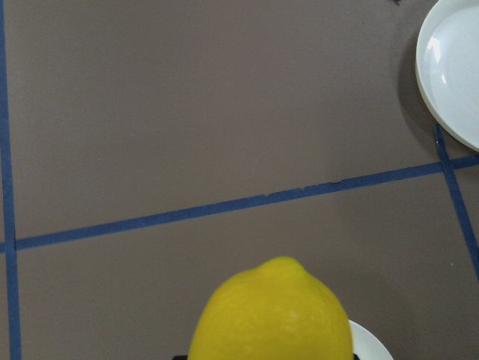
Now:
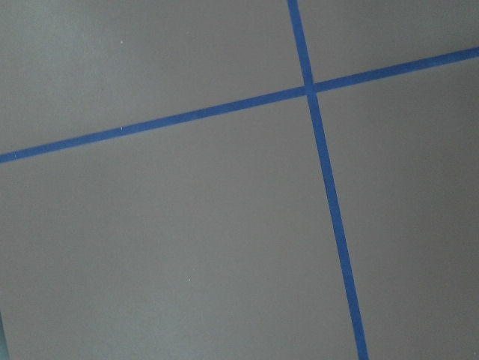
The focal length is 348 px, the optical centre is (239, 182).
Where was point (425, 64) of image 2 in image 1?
[135, 227]
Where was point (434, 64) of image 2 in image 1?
[144, 226]
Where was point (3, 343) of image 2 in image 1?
out of view
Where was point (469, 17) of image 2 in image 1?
[181, 180]
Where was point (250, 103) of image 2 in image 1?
out of view
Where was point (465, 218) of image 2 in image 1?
out of view
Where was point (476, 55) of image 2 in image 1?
[186, 219]
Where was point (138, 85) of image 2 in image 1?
out of view
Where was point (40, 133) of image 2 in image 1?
out of view
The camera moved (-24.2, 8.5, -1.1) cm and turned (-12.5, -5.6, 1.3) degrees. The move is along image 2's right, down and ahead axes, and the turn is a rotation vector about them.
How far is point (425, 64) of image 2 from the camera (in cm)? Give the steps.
In image 1: (135, 227)
Lens distortion: small
Corrected for the turn = (135, 227) rotated by (12.5, 5.6, -1.3) degrees = (172, 152)
Shift in x = 172 - 425 = -253 px
Pixels from centre = 172 - 239 = -67 px
Depth = (focal length × move right - pixels from centre × move ahead) / shift = (348 × (-24.2) - (-67) × (-1.1)) / (-253) = (-8421.6 - 73.7) / (-253) = -8495.3 / (-253) = 33.6 cm
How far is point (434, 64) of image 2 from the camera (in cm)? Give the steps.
In image 1: (144, 226)
Lens distortion: small
Corrected for the turn = (144, 226) rotated by (12.5, 5.6, -1.3) degrees = (180, 151)
Shift in x = 180 - 434 = -254 px
Pixels from centre = 180 - 239 = -59 px
Depth = (focal length × move right - pixels from centre × move ahead) / shift = (348 × (-24.2) - (-59) × (-1.1)) / (-254) = (-8421.6 - 64.9) / (-254) = -8486.5 / (-254) = 33.4 cm
